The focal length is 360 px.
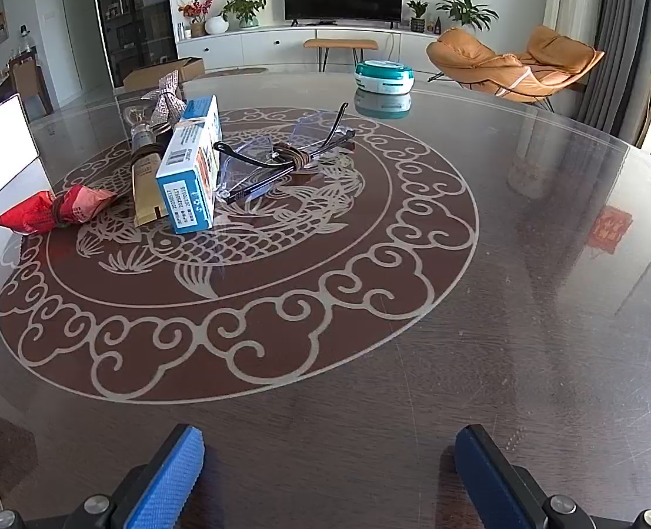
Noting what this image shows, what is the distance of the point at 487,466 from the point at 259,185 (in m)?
0.217

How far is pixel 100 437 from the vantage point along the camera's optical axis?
11.5cm

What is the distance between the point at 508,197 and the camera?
24.6 cm

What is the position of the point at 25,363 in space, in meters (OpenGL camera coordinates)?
(-0.162, -0.044, -0.140)

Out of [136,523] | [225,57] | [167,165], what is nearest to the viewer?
[136,523]

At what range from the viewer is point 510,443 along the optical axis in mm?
115

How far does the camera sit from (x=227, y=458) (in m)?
0.113

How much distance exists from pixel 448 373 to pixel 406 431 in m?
0.032

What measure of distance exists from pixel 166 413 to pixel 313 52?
9.581ft

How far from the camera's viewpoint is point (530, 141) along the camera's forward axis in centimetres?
34.7

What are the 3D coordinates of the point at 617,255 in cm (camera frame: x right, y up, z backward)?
(21.5, 1.9, -20.6)

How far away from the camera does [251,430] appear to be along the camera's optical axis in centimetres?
12.2

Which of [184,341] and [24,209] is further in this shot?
[24,209]

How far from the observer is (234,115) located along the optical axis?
1.222ft

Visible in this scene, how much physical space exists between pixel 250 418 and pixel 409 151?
0.248 metres

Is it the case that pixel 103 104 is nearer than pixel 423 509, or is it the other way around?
pixel 423 509

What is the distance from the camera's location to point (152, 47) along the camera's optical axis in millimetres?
2640

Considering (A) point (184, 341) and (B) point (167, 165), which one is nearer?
(A) point (184, 341)

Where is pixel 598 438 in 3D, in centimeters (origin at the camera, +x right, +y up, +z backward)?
(12.1, -6.9, -11.1)

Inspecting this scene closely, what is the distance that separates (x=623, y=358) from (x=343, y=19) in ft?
10.124

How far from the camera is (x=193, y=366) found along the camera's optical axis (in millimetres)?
142

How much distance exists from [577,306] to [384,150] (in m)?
0.192

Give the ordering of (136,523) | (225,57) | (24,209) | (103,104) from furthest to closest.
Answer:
(225,57), (103,104), (24,209), (136,523)
